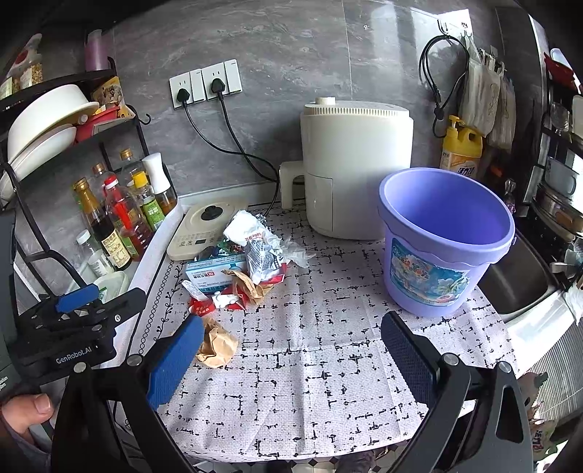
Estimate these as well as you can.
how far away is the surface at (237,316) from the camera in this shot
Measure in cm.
33.5cm
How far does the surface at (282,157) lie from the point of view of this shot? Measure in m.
0.541m
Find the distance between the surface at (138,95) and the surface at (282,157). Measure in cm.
44.3cm
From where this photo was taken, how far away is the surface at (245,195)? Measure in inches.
23.1in
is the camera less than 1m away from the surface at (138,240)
Yes
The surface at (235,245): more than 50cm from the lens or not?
No
